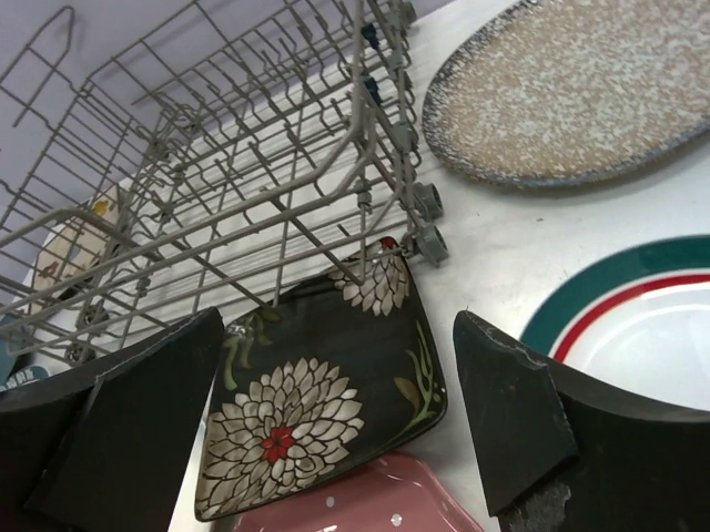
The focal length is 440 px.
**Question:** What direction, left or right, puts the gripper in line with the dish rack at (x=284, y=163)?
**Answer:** Left.

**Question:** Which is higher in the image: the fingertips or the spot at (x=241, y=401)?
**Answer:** The fingertips.

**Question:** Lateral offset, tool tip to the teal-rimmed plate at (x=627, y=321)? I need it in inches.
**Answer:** Right 6.6 in.

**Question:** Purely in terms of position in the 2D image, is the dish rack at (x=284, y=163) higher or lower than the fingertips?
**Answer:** Higher.

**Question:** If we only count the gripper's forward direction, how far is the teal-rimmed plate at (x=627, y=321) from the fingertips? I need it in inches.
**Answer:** 2.3 in.

